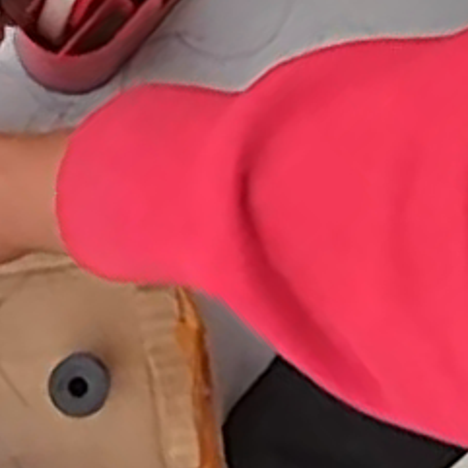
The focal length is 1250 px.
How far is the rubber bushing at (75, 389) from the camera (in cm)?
69.0
